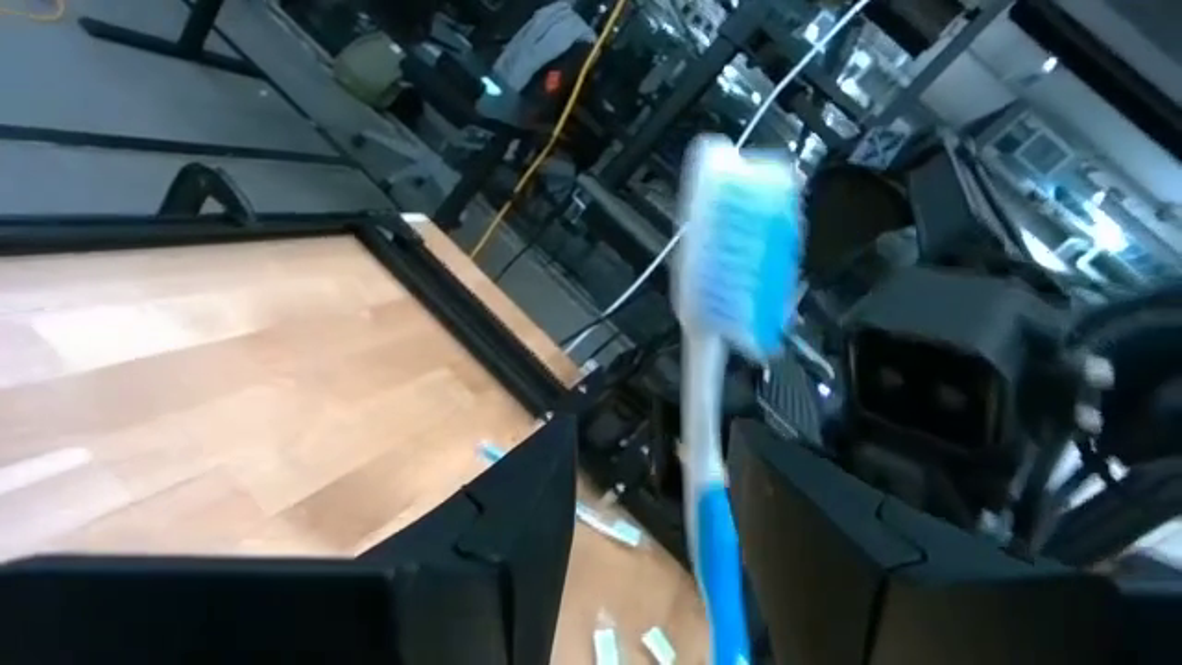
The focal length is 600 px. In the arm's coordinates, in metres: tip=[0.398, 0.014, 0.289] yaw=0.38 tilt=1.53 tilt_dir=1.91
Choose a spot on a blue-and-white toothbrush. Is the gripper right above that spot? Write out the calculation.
Blue-and-white toothbrush: pixel (741, 242)
Going straight down, the gripper lands at: (651, 442)
Gap right in the image ≈ -0.015 m (measured parallel to the ground, though from here the point appears right of the landing spot)
Gap up in the image ≈ -0.004 m
Image right, in the arm's axes = (cos(yaw), sin(yaw)) = (cos(0.38), sin(0.38)) = (0.929, 0.371)
Image up, in the arm's axes = (-sin(yaw), cos(yaw)) = (-0.371, 0.929)
Move = gap right · image right + gap up · image up = -0.015 · (0.929, 0.371) + (-0.004) · (-0.371, 0.929) = (-0.012, -0.009) m
Target = tip + move = (0.398, 0.014) + (-0.012, -0.009) = (0.386, 0.005) m
Length of the move = √((-0.012)² + (-0.009)²) = 0.015 m
Lined up (within 0.02 m)? 0.015 < 0.02, so yes
